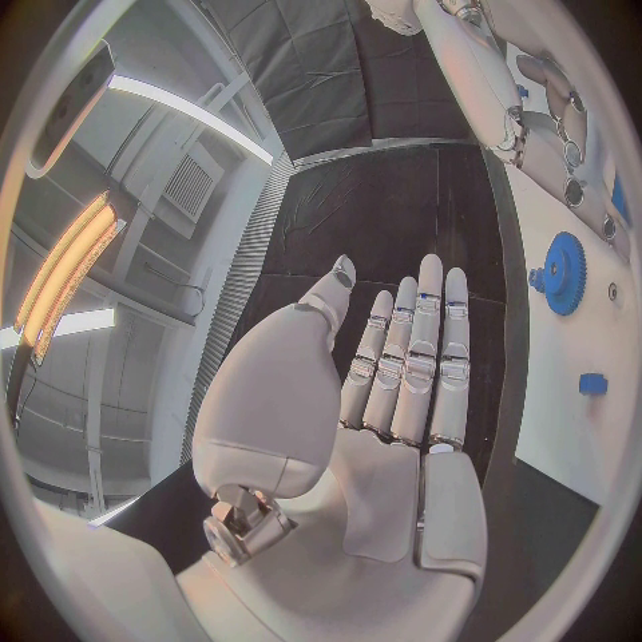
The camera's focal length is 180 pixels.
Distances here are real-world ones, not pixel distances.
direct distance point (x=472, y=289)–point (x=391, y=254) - 30.8 centimeters
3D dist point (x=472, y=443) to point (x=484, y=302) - 35.4 centimeters
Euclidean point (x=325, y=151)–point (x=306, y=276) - 68.6 centimeters
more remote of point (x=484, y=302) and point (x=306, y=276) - point (x=306, y=276)
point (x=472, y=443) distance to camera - 37.9 centimeters
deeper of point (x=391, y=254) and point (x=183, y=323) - point (x=183, y=323)
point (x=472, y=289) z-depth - 47.1 centimeters
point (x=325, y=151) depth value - 91.1 centimeters
